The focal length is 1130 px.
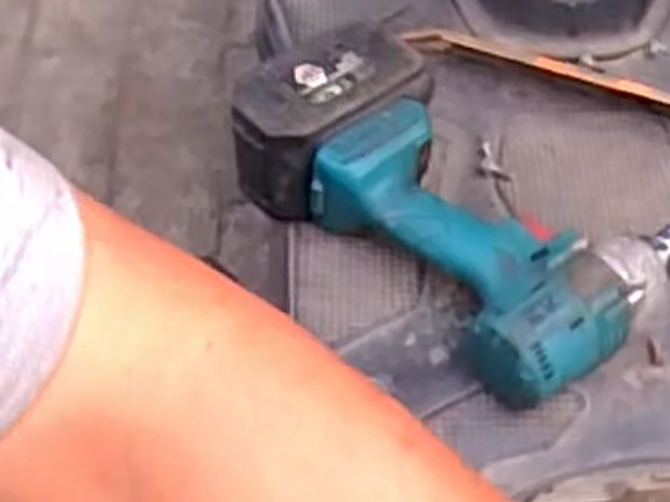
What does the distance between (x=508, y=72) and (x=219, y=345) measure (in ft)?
1.697

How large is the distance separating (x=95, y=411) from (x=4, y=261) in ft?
0.147

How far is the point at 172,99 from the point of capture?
1236mm

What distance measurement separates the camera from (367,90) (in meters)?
0.675

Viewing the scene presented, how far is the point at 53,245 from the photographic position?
306 mm

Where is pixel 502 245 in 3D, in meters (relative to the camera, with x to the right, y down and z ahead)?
(0.094, -0.003, 0.633)

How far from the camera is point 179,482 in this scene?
309mm

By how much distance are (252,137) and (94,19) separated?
67.2 centimetres

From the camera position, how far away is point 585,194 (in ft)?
2.372

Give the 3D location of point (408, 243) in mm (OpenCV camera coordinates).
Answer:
(42, -4, 644)

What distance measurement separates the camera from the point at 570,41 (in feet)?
2.635

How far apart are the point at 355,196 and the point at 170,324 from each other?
1.133 feet

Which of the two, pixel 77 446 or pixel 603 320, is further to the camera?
pixel 603 320

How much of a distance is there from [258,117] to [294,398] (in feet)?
1.205

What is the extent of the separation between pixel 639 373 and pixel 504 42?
292mm

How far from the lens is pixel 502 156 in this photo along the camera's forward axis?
74.8 cm

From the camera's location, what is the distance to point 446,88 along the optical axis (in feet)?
2.571

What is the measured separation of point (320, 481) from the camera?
0.307 metres

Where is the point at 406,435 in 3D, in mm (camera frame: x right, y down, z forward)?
(21, 52, 324)
